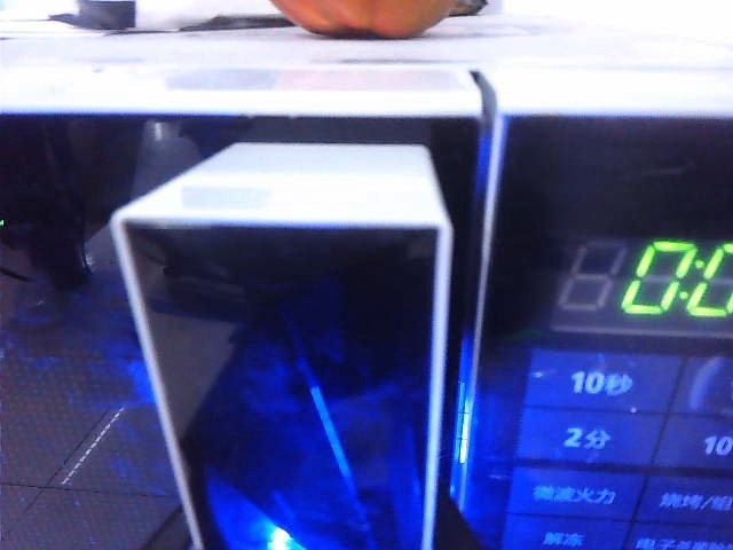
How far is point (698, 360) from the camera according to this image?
3.84 inches

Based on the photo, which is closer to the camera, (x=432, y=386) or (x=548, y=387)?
(x=432, y=386)

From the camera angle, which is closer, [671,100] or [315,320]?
[315,320]

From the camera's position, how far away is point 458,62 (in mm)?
109

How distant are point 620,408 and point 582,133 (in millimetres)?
56

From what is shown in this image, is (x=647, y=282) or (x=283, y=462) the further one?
(x=647, y=282)

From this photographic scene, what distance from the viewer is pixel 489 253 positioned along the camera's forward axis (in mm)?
91

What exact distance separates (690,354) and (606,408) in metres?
0.018

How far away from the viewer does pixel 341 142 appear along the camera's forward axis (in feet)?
0.258

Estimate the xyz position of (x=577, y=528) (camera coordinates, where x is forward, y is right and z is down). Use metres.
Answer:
(0.119, 0.046, 0.058)

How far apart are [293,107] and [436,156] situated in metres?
0.023

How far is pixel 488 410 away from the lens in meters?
0.106

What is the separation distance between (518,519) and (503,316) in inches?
2.12

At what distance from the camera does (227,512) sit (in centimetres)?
7.0

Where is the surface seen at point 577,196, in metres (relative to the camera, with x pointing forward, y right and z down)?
(0.085, 0.033, -0.012)

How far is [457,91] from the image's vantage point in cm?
8.1

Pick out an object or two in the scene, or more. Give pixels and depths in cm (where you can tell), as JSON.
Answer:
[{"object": "orange", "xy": [357, 17]}, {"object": "green display", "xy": [676, 281], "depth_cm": 9.1}, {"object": "door handle", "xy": [292, 345], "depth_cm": 5.6}]

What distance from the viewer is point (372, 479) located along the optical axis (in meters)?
0.065
